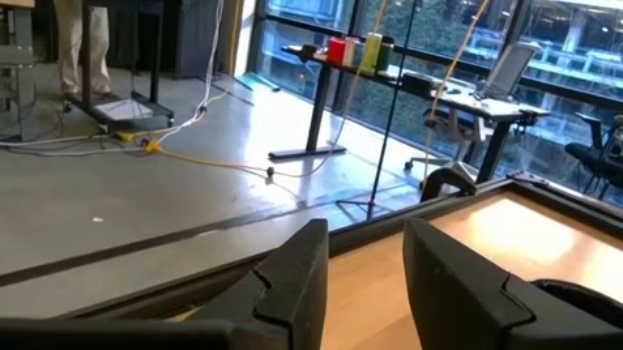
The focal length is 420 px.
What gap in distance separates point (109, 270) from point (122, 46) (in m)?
2.633

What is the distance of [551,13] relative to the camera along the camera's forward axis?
9.547 feet

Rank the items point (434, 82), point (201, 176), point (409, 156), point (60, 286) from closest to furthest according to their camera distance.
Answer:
point (60, 286), point (434, 82), point (201, 176), point (409, 156)

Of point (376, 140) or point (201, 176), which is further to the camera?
point (376, 140)

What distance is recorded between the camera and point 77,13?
296.3 centimetres

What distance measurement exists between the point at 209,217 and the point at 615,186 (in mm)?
2463

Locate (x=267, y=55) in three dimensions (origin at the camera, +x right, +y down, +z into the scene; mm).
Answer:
(-499, -1348, 4733)

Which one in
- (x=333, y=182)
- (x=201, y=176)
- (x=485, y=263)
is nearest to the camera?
(x=485, y=263)

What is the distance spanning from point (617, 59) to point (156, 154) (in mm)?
3050

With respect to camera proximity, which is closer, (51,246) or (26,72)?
(51,246)

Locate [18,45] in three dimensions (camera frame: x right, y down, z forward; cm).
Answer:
(-153.0, -68.0, 218.2)

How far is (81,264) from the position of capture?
161.9 centimetres

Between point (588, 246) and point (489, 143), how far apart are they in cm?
179.6

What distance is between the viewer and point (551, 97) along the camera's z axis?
117.35 inches

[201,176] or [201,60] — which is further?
[201,60]

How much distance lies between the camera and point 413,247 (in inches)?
3.72

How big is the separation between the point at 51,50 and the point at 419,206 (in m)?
4.006

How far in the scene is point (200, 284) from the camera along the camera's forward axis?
0.347 m

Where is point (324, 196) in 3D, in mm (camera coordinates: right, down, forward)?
(80, 130, 2588)

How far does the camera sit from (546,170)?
3.074 meters

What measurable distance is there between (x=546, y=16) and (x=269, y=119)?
7.583 ft

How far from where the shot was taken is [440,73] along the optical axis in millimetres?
3429

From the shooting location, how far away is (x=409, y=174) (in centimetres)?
325.1
